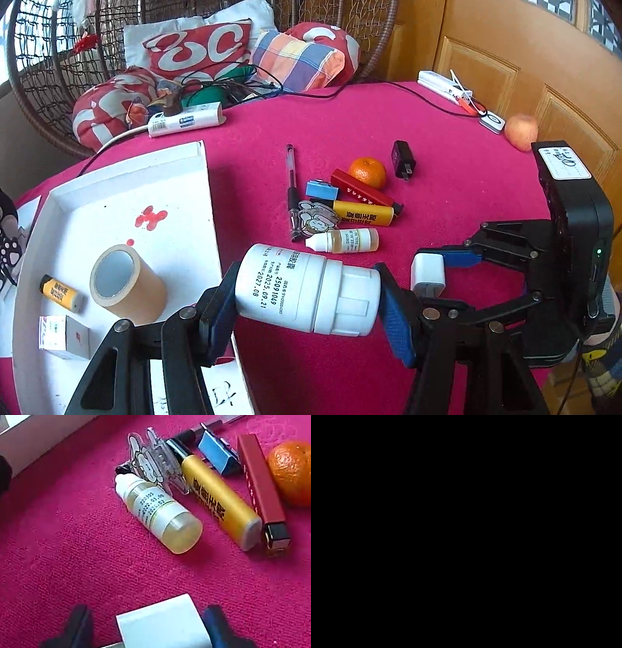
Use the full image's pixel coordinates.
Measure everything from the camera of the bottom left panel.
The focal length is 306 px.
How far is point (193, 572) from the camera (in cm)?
14.3
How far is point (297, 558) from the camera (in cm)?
14.3
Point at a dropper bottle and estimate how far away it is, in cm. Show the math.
Pixel: (159, 513)
Opposite edges: (142, 525), (169, 495)
Span in pixels = √((169 - 142)² + (525 - 495)²) = 40 px
Physical span ≈ 2.0 cm
Distance = focal length · physical span / span in pixels = 306 · 2.0 / 40 = 15.3 cm
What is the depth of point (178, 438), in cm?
20.4
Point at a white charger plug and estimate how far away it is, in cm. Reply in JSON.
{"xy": [164, 641], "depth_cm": 9.9}
